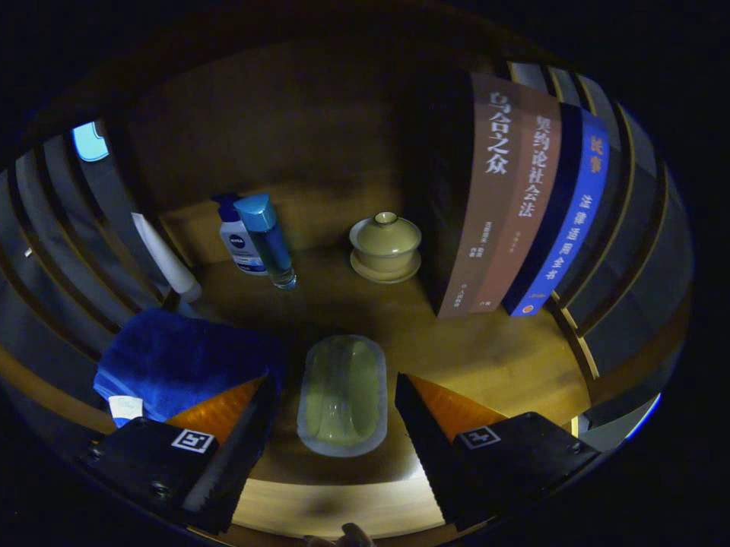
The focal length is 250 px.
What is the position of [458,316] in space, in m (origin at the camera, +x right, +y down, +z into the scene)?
(0.107, 0.054, 0.263)

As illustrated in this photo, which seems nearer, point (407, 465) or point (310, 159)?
point (407, 465)

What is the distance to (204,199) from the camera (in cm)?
27.8

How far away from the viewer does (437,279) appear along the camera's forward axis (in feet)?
0.84

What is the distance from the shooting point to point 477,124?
0.11 metres

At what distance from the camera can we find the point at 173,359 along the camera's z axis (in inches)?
6.22

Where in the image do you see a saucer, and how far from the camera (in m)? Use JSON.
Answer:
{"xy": [385, 277], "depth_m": 0.296}

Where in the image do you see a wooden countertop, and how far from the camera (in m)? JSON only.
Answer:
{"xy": [490, 357], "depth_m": 0.219}

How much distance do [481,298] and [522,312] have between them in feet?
0.21

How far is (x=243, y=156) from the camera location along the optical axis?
24.6 cm

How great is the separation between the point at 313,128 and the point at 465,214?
20.5 centimetres

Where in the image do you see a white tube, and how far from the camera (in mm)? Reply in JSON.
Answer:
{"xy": [167, 258], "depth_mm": 243}

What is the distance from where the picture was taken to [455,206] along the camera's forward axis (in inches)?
7.18

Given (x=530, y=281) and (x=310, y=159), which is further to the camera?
(x=310, y=159)

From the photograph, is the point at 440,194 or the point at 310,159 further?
the point at 310,159

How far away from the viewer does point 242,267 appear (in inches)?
12.60

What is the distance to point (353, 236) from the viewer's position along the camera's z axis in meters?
0.29

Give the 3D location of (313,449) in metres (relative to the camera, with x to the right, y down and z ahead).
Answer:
(-0.036, 0.160, 0.147)

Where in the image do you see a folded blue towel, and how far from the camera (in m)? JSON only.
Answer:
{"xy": [179, 361], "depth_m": 0.158}

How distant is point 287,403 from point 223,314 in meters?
0.16

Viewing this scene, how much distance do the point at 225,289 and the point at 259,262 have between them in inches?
2.87
